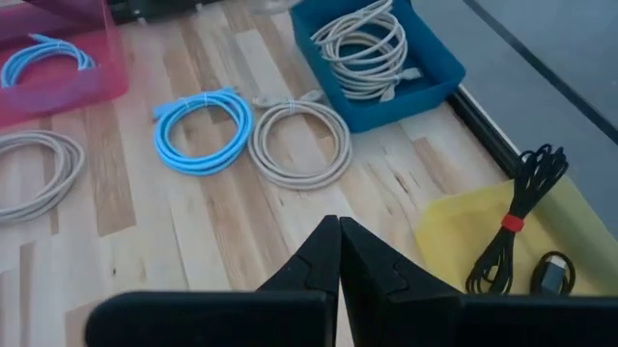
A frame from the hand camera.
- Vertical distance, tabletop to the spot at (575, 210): 46 millimetres
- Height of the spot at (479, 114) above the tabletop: 18 millimetres
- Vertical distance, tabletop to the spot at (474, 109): 17 millimetres
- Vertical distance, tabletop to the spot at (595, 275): 16 millimetres
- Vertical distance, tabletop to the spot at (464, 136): 0 millimetres
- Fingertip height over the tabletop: 281 millimetres
